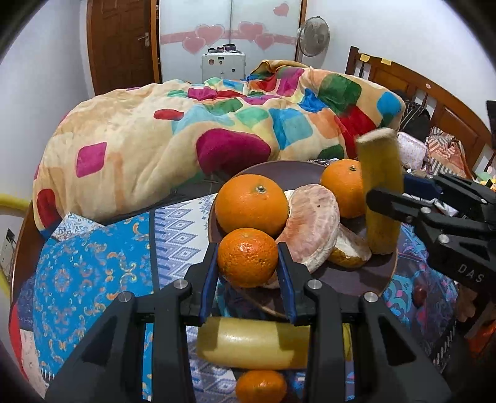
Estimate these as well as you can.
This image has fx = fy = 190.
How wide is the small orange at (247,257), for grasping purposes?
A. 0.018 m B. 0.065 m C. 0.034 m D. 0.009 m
C.
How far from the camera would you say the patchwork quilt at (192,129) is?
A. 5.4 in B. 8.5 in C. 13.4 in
C.
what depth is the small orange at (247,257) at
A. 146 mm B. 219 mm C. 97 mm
C.
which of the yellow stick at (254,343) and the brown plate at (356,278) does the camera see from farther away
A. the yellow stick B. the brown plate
B.
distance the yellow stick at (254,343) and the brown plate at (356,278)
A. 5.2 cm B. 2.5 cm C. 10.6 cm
C.
